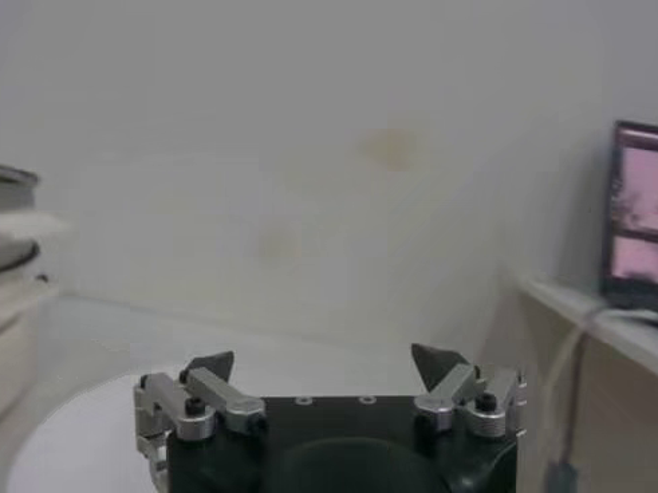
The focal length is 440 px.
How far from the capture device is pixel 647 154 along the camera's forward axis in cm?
65.4

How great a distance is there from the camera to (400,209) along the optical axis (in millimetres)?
693

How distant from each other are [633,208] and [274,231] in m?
0.519

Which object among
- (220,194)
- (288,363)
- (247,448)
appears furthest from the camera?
(220,194)

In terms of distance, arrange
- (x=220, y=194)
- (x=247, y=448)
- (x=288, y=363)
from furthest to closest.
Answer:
(x=220, y=194) → (x=288, y=363) → (x=247, y=448)

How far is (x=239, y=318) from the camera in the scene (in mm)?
715

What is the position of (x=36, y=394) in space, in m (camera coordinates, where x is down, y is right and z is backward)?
(0.155, -0.307, -0.441)

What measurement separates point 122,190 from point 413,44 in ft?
1.621

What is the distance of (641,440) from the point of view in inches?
28.56

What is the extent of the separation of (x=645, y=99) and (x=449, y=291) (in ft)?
1.310

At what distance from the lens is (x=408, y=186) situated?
687mm

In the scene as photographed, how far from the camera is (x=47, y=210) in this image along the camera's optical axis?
0.685 metres

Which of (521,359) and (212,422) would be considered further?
(521,359)

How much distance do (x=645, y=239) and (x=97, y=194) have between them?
81.7 centimetres

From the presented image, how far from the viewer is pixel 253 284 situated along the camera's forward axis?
70.8 cm

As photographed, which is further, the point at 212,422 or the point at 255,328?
the point at 255,328

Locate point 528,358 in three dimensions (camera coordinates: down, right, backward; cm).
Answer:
(18.5, 32.9, -74.2)

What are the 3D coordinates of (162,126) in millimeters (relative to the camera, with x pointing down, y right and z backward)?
(-184, -256, -666)

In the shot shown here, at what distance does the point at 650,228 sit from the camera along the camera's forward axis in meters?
0.641

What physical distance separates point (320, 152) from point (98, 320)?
421 mm

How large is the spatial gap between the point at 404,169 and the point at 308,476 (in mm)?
600

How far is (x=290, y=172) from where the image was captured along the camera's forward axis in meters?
0.679

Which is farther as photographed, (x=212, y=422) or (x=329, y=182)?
(x=329, y=182)
